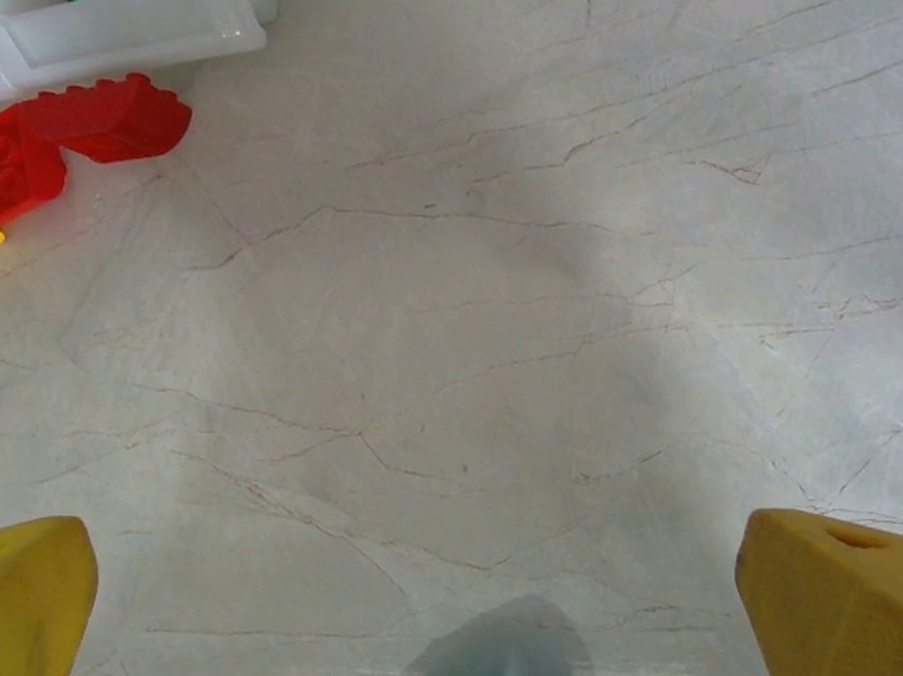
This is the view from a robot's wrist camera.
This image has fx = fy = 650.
1. If someone said the camera shows the red lego located at (111, 121) on the gripper's right, would you agree or disagree?
[1] disagree
[2] agree
[1] disagree
2. In the camera's view, would moving the gripper a little to the right bring it sideways nearer to the red lego located at (111, 121)?
[1] no
[2] yes
[1] no
